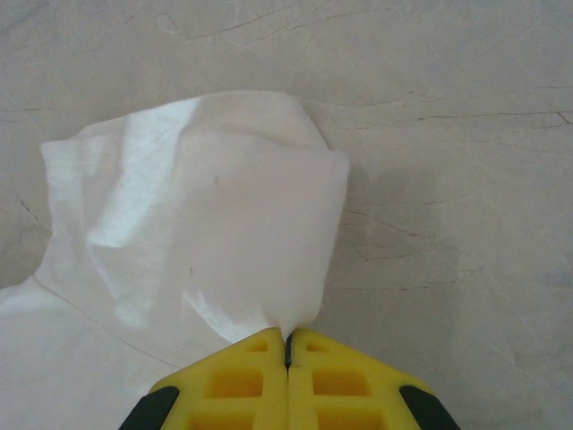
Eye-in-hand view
The spot at (178, 107) or the spot at (209, 399): which one is nearer the camera?
spot at (209, 399)
The spot at (570, 154) or the spot at (198, 212): which one is nearer the camera?
spot at (570, 154)
The spot at (400, 167) or the spot at (172, 217): which one is nearer the camera?
spot at (400, 167)
For this image, is the spot at (139, 52) less than 12 cm away from the camera?
no
The spot at (400, 167) and the spot at (178, 107): distance? [cm] Number only.
10.6
Judging from the image, how far is the spot at (172, 217) from the spot at (209, 399)? [cm] Number only.
12.1
what's the real distance the spot at (570, 154) to the spot at (139, 52)
[cm] Number only.
19.8
